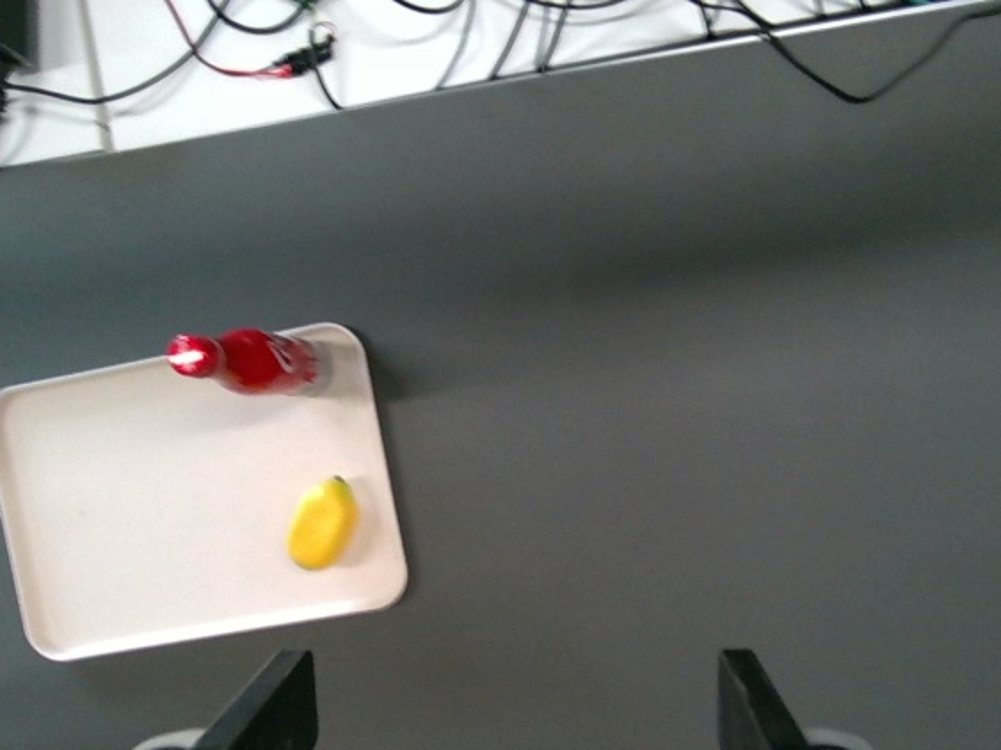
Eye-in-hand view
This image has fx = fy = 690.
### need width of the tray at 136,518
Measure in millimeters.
270

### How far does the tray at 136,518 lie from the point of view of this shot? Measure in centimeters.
64.8

